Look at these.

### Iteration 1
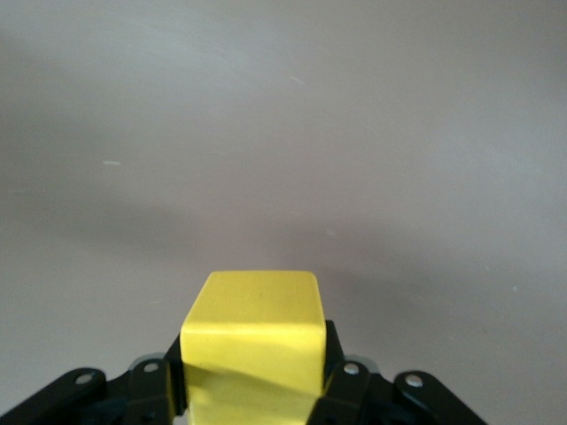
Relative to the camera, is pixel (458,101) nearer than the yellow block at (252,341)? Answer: No.

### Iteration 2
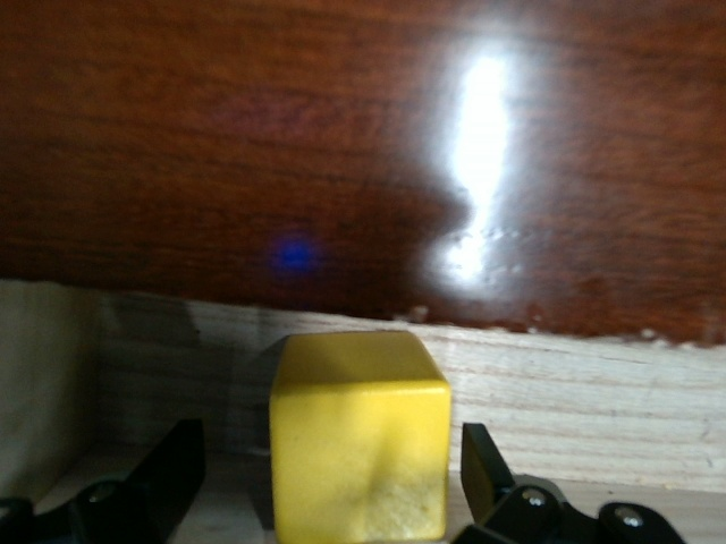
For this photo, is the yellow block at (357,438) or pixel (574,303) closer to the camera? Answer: pixel (574,303)

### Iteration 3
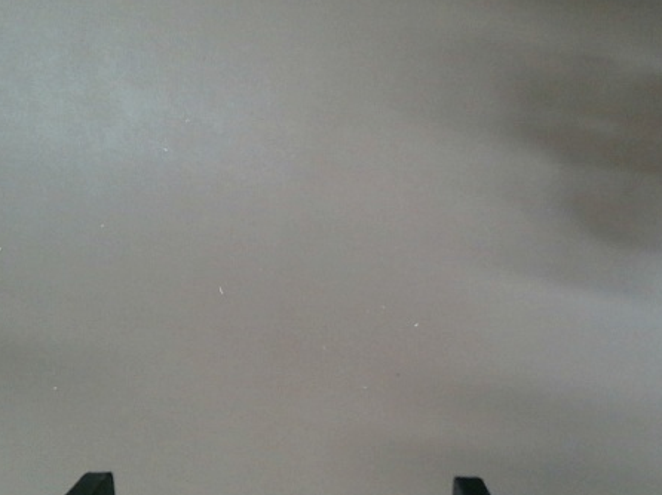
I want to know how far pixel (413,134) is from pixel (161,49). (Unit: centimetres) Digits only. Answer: 25.1
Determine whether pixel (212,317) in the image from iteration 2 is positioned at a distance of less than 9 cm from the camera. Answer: No.
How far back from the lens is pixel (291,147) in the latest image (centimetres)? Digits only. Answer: 55.2
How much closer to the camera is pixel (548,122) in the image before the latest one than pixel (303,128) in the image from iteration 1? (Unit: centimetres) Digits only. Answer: 24.3
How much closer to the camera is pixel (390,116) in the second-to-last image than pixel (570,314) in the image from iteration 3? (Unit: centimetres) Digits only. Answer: 48.5
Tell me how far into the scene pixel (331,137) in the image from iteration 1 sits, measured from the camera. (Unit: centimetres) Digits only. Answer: 31.6
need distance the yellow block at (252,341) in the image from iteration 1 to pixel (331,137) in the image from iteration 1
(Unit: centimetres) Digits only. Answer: 23.3
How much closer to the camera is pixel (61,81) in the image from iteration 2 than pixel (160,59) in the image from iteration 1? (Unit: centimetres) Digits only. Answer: 24.2
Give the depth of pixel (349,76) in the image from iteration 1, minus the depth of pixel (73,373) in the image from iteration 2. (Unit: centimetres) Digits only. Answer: 16.0
